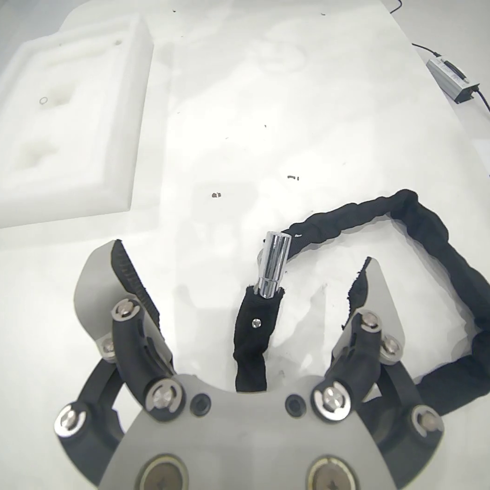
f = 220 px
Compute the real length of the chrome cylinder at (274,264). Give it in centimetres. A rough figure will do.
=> 5 cm
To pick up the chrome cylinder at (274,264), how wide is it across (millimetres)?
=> 19 mm
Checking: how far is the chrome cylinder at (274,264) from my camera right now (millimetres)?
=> 156 mm
